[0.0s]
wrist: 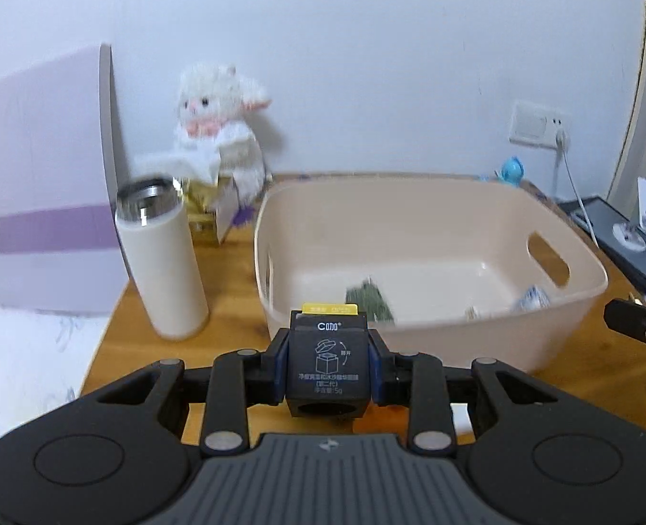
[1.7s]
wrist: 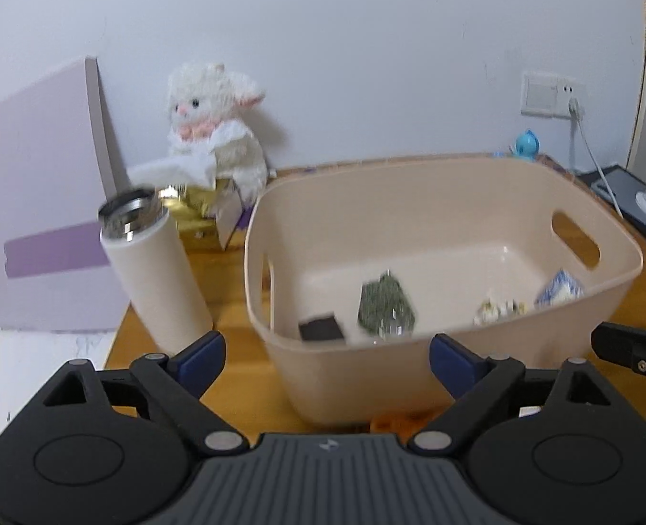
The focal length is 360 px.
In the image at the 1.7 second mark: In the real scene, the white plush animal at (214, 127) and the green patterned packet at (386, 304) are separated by 34.4cm, point to point.
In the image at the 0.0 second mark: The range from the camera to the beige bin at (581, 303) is 21.9cm.
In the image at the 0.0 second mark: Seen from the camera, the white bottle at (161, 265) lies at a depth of 28.0cm.
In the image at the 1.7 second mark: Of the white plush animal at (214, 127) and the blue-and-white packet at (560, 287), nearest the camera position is the blue-and-white packet.
